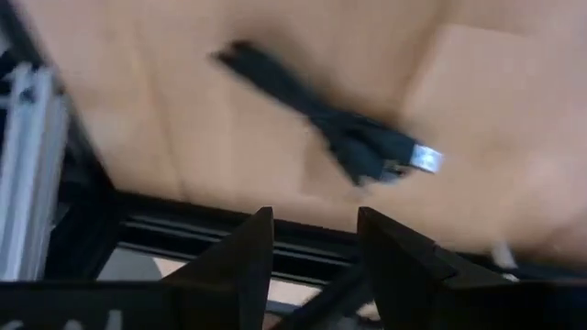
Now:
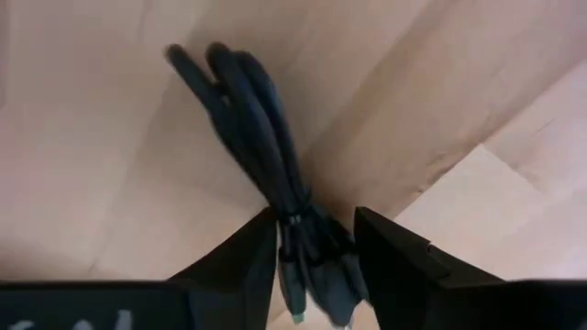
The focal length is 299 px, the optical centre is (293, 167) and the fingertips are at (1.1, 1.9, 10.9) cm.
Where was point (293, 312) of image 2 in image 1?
[355, 180]
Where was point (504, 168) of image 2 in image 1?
[484, 32]
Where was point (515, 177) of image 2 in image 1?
[499, 35]
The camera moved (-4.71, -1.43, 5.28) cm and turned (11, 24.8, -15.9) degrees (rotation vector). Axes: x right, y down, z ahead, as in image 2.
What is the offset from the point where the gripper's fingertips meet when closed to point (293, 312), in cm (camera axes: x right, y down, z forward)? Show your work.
Match in image 1: (355, 180)
Lens distortion: small
Corrected for the turn = (355, 180) rotated by (-11, -24.8, 15.9) degrees = (210, 238)
Disparity in x = 210 - 293 = -83 px
Pixels from centre = 210 - 293 = -83 px
Depth = (focal length * move right - pixels from centre * move ahead) / disparity = (299 * (-4.71) - (-83) * 5.28) / (-83) = (-1408.29 - (-438.24)) / (-83) = -970.05 / (-83) = 11.7 cm
Right of the camera = (x - centre x) * depth / focal length = (293 - 293) * 11.7 / 299 = 0.0 cm
Down from the camera = (y - centre y) * depth / focal length = (312 - 167) * 11.7 / 299 = 5.7 cm
From the fingertips = (right, down, depth) - fingertips = (0.0, 5.7, 11.7) - (1.1, 1.9, 10.9) = (-1.1, 3.8, 0.8) cm
If I closed now, would that point be between the fingertips? no
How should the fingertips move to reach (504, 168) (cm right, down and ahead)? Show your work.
Match in image 1: (484, 32)
Lens distortion: small
Corrected for the turn = (484, 32) rotated by (-11, -24.8, 15.9) degrees = (346, 141)
Disparity in x = 346 - 504 = -158 px
Pixels from centre = 346 - 293 = 53 px
Depth = (focal length * move right - pixels from centre * move ahead) / disparity = (299 * (-4.71) - 53 * 5.28) / (-158) = (-1408.29 - 279.84) / (-158) = -1688.13 / (-158) = 10.7 cm
Right of the camera ~ 7.7 cm
Down from the camera ~ 0.0 cm
From the fingertips = (right, down, depth) - fingertips = (7.7, 0.0, 10.7) - (1.1, 1.9, 10.9) = (6.6, -1.9, -0.2) cm
If I closed now, would that point be between the fingertips? no
